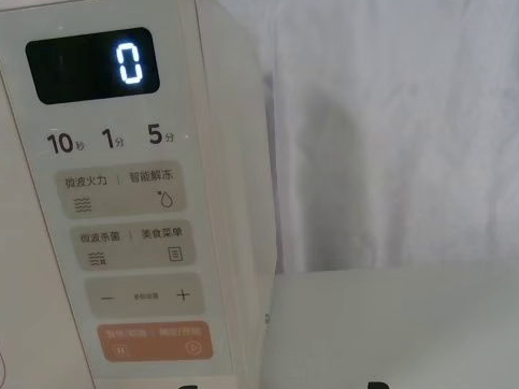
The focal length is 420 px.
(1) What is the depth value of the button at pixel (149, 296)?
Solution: Roughly 20.7 cm
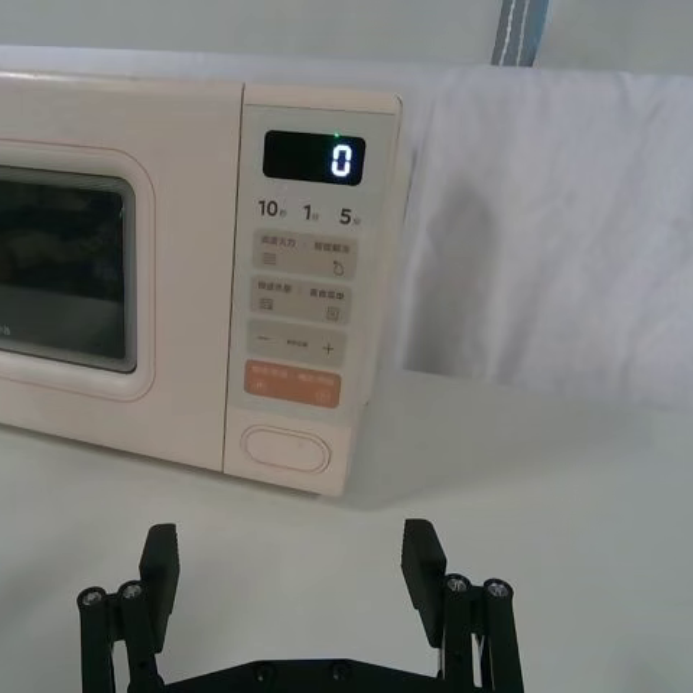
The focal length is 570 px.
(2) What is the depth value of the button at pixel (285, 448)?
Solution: Roughly 36.2 cm
